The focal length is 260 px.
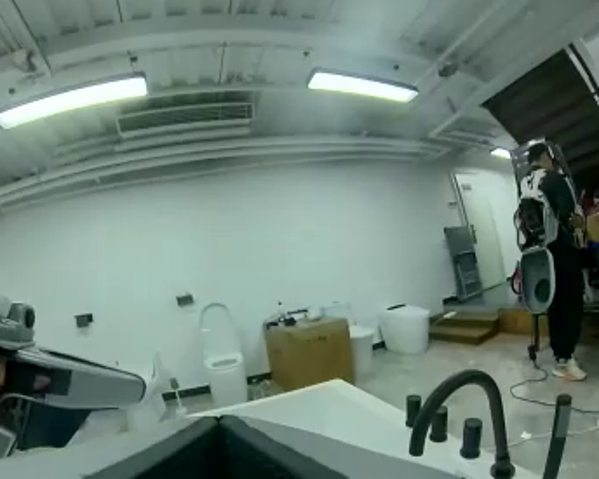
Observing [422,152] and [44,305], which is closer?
[44,305]

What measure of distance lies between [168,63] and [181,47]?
0.629ft

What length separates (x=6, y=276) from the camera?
70.71 inches

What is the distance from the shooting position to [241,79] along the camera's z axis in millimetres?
2305

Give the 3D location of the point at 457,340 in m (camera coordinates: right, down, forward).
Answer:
(1.898, 1.080, 2.912)

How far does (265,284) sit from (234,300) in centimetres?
40.3

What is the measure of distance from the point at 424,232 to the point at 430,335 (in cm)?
148.0

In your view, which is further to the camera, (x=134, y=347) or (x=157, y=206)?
(x=157, y=206)

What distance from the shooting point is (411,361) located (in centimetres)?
268.7

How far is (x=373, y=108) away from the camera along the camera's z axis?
129.75 inches

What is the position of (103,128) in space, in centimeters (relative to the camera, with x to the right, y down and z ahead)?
(-185.7, -122.8, 213.9)

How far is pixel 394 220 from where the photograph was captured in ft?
12.570

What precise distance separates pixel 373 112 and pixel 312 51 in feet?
4.590

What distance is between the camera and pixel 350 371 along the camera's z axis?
2.244 meters

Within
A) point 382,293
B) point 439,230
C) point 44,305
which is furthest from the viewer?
point 439,230

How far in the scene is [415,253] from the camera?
383.9 cm

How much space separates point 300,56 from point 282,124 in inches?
41.00

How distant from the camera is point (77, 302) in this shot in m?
2.095

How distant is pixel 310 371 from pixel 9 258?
354.7 centimetres

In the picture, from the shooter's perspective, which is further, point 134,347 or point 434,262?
point 434,262

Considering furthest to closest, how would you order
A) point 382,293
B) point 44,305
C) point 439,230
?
point 439,230 > point 382,293 > point 44,305

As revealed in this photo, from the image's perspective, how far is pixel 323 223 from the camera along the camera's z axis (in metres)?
3.401

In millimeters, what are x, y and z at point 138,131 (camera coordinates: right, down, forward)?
(-1405, -1068, 2108)
